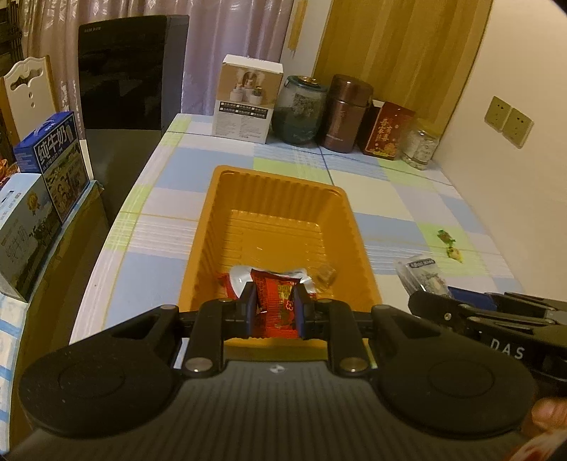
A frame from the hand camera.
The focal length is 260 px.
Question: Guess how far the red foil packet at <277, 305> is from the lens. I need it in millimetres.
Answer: roughly 138 mm

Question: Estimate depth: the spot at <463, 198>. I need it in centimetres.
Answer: roughly 67.5 cm

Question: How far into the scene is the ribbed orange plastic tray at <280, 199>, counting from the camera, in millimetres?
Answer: roughly 425 mm

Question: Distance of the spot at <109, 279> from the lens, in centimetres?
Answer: roughly 28.6 cm

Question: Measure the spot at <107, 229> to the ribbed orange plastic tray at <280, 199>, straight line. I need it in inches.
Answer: roughly 35.5 in

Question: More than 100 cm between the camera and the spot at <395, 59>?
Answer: no

